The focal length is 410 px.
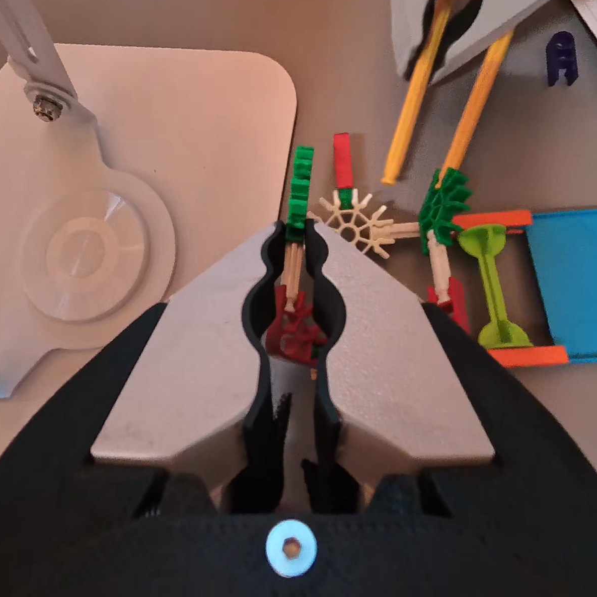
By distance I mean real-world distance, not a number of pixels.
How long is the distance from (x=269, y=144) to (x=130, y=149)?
7.0 cm

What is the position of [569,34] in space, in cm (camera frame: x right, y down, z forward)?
(12.1, -11.9, 17.3)

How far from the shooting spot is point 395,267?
0.175 metres

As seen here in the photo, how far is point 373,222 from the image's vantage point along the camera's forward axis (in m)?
0.166

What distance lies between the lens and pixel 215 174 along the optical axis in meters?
0.188

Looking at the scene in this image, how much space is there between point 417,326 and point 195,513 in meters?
0.056

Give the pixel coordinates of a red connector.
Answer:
[290, 328]

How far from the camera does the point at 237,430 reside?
2.75 inches

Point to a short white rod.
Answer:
[293, 263]

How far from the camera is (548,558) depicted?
5.5 cm

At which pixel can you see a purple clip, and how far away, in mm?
[561, 56], 175 mm

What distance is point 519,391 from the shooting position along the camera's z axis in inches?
2.97

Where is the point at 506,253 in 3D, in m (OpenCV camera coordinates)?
(0.088, -0.020, 0.171)

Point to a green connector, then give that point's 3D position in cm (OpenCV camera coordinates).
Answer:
(300, 181), at (0.1, -4.0, 13.3)

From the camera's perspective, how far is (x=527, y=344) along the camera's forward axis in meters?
0.151

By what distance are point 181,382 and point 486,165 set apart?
0.163 m

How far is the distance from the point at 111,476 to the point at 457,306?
0.134 m

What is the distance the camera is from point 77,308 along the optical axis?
17.9cm
